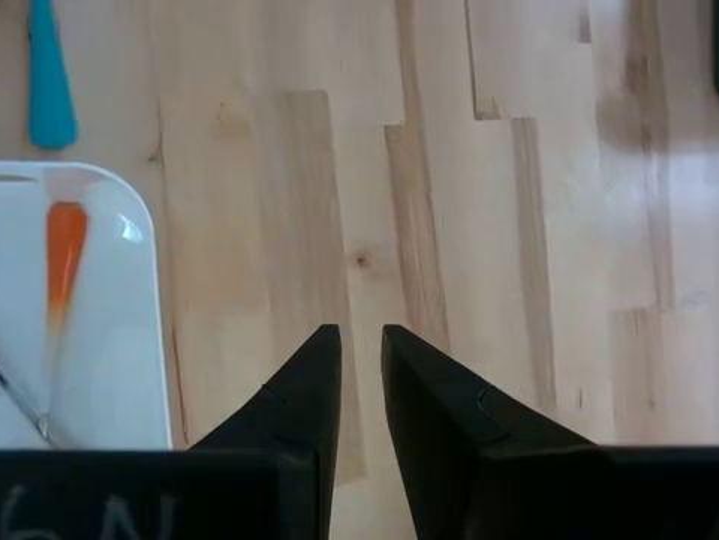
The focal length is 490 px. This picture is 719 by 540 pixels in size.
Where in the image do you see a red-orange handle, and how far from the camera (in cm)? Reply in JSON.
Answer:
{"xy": [63, 257], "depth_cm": 21.9}

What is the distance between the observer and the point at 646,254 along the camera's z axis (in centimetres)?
33.8

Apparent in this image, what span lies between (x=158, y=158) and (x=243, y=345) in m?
0.105

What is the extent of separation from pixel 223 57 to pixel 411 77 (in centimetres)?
10.3

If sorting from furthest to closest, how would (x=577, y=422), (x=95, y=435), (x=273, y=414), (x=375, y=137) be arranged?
(x=577, y=422), (x=375, y=137), (x=95, y=435), (x=273, y=414)

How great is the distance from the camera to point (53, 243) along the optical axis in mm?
217

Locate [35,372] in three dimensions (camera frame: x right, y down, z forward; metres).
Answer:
(-0.151, 0.048, 0.217)

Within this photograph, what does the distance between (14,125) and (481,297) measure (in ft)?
0.860

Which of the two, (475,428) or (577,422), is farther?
(577,422)

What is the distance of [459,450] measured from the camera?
0.068m

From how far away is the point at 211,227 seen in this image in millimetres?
246

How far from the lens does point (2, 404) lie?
0.693 ft

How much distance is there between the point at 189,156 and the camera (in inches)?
9.47

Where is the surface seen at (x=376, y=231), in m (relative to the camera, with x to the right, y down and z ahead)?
(0.009, -0.021, 0.275)

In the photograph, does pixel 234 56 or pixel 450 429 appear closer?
pixel 450 429

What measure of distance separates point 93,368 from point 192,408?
0.053 m

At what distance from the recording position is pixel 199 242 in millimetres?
244

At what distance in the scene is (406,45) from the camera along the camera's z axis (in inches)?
10.82
